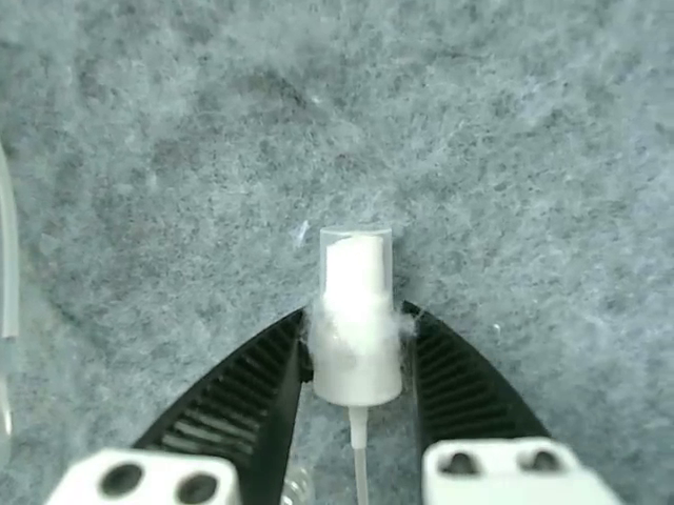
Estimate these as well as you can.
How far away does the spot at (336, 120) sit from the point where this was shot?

12.1 cm.

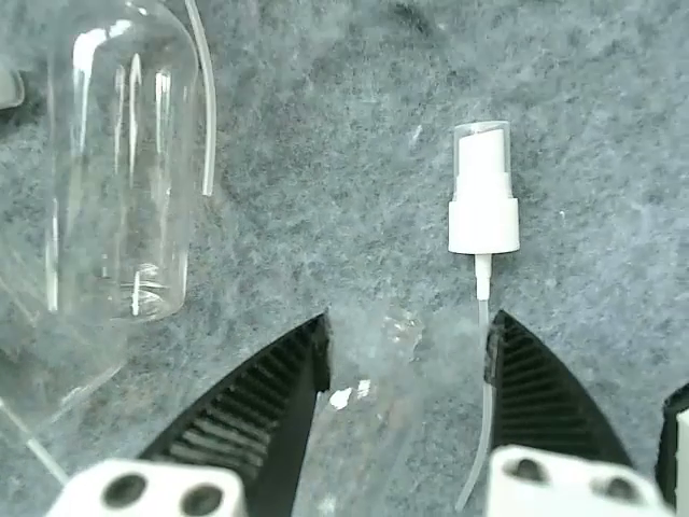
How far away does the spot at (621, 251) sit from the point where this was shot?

17.6 cm.

